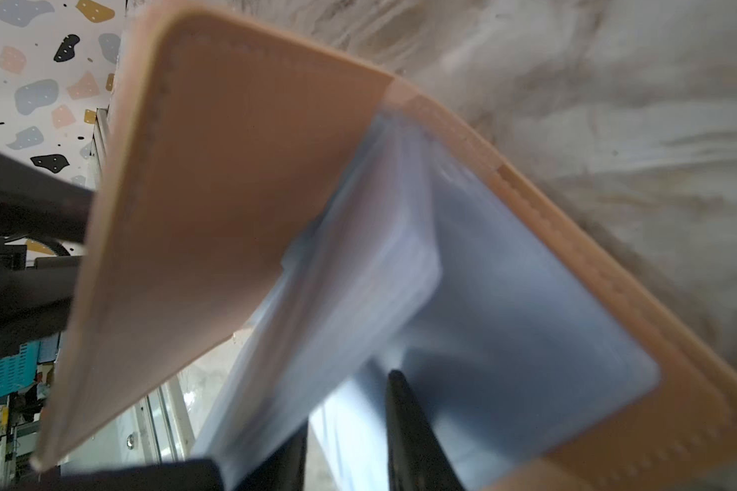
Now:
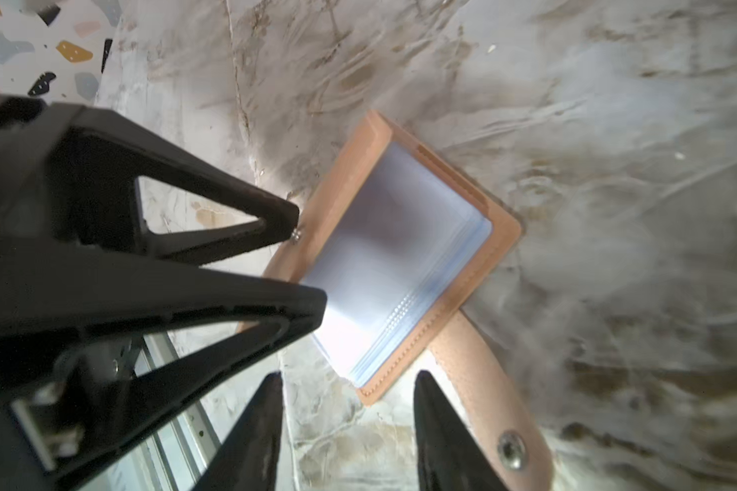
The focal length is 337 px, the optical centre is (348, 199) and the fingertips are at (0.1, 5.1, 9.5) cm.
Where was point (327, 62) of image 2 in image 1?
[347, 6]
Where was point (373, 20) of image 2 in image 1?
out of view
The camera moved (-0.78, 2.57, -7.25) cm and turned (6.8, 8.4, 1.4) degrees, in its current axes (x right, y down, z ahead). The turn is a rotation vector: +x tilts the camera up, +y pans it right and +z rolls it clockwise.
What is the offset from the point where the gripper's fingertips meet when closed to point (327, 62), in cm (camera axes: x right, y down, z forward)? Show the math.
In image 1: (347, 6)
Lens distortion: small
Corrected for the turn = (347, 6) rotated by (-6.8, -8.4, -1.4) degrees = (295, 55)
Shift in x = 295 − 327 = -32 px
Pixels from centre = 295 − 348 = -53 px
Depth = (focal length × move right − pixels from centre × move ahead) / shift = (337 × (-0.78) − (-53) × (-7.25)) / (-32) = (-262.86 − 384.25) / (-32) = -647.11 / (-32) = 20.2 cm
Right of the camera ≈ -1.3 cm
Down from the camera ≈ -7.7 cm
Offset = (right, down, depth) − fingertips = (-1.3, -7.7, 20.2) − (0.1, 5.1, 9.5) = (-1.4, -12.8, 10.7) cm
Would closing now pinch that exact spot? no
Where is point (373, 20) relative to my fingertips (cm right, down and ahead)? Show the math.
In image 1: out of view, so can't triangulate
Depth by eye ≈ 18.9 cm
Right of the camera ≈ 1.4 cm
Down from the camera ≈ -9.4 cm
Offset = (right, down, depth) − fingertips = (1.4, -9.4, 18.9) − (0.1, 5.1, 9.5) = (1.3, -14.5, 9.4) cm
Would closing now pinch that exact spot? no
